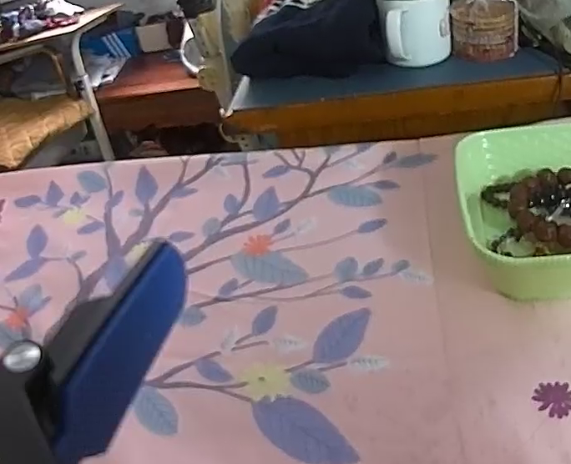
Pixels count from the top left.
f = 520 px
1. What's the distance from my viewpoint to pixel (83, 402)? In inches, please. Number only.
3.2
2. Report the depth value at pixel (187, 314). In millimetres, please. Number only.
380
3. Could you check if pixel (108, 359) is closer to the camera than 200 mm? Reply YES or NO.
YES.
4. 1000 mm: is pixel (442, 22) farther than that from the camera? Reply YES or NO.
NO.
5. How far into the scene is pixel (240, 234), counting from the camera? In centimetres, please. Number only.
44.9
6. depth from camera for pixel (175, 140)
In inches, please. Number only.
69.3
